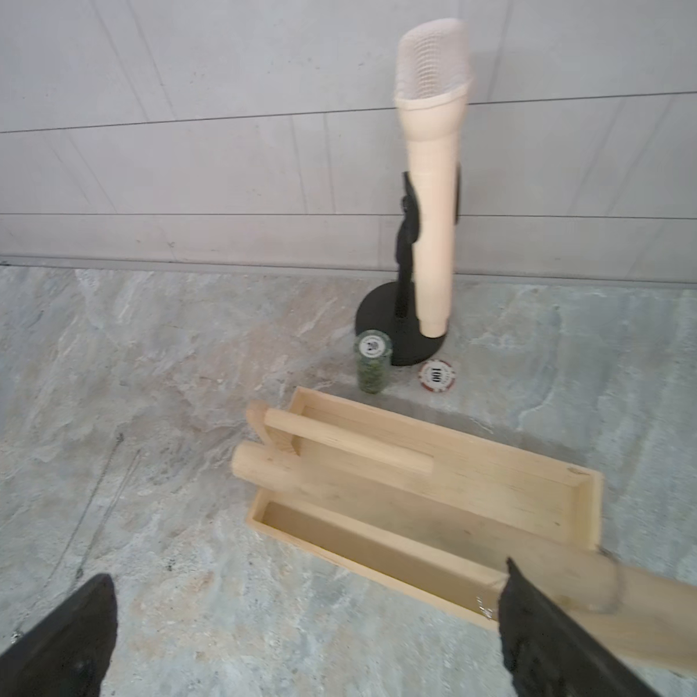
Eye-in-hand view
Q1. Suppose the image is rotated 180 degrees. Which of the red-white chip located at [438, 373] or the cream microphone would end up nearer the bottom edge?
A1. the cream microphone

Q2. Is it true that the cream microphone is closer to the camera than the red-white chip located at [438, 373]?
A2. yes

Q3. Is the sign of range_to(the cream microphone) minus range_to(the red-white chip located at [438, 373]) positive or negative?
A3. negative

